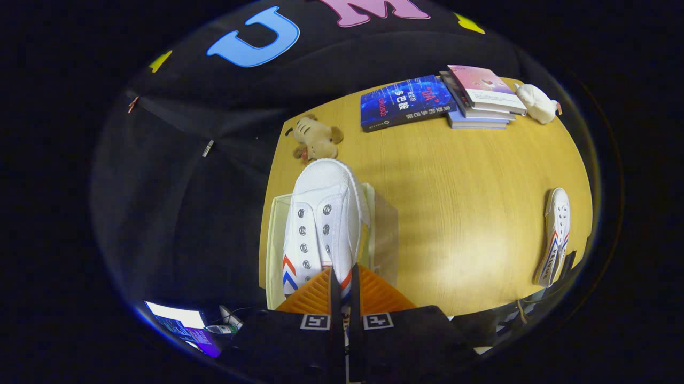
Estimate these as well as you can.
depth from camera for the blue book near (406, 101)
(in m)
0.381 meters
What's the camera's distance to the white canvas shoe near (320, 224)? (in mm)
150 millimeters
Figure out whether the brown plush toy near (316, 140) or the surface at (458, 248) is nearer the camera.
the surface at (458, 248)
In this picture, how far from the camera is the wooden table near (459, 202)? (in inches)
12.2 inches
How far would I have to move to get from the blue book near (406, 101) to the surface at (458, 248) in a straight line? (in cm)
42.8 centimeters
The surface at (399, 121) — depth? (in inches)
16.1 inches
